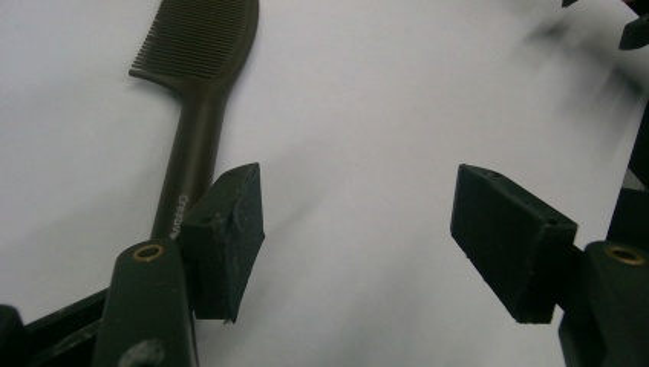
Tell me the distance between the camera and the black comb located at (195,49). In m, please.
0.168 m.
